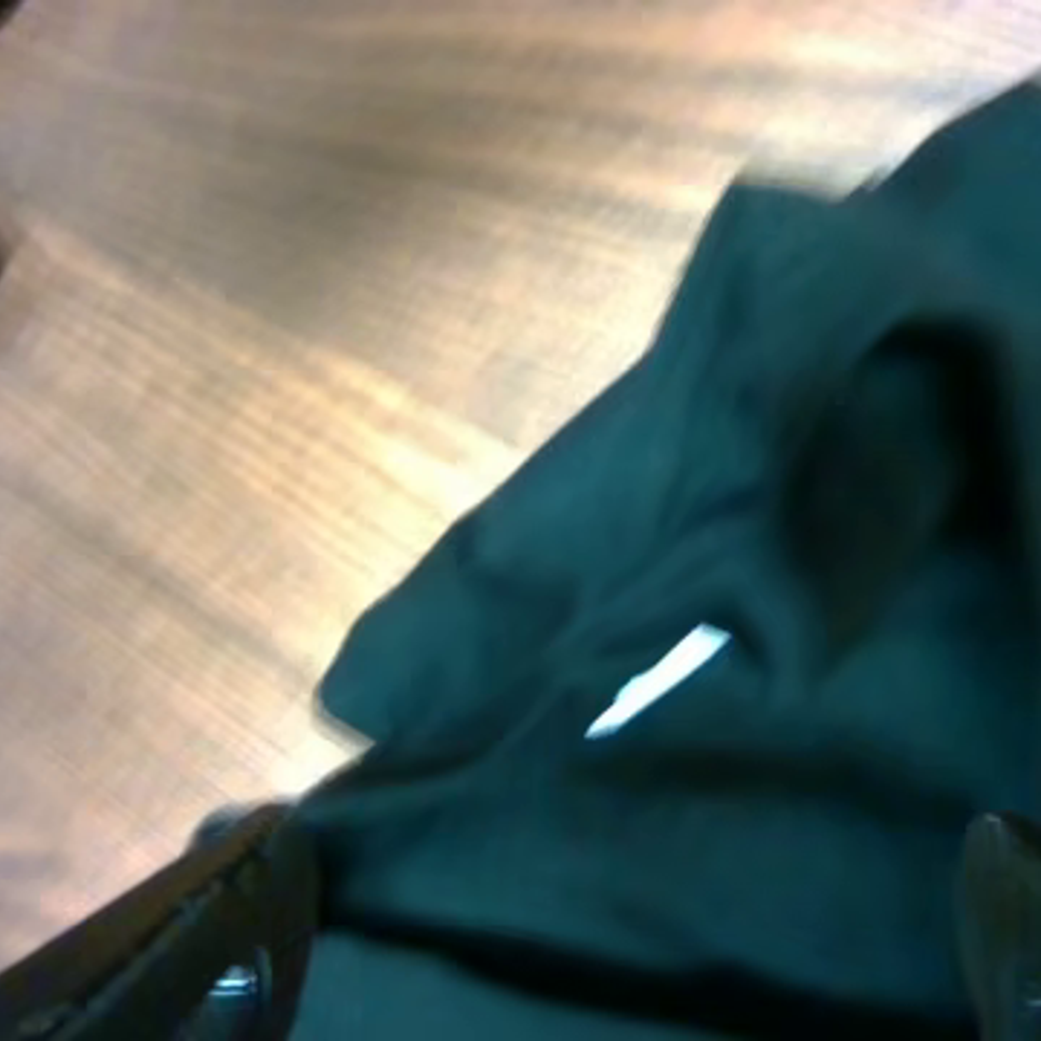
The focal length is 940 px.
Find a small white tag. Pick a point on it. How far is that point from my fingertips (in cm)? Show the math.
Where the fingertips would meet: at (631, 861), depth ≈ 9.5 cm
Small white tag: at (709, 637), depth ≈ 21.0 cm
Ahead = object depth - fingertip depth = 21.0 - 9.5 = 11.5 cm
Right of the fingertips ≈ 1.7 cm
Down from the fingertips ≈ -0.8 cm
Distance = √(ahead² + right² + down²) = √(11.5² + 1.7² + (-0.8)²) = 11.7 cm
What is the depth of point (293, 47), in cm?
25.3
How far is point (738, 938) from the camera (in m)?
0.20
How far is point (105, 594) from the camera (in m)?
0.26
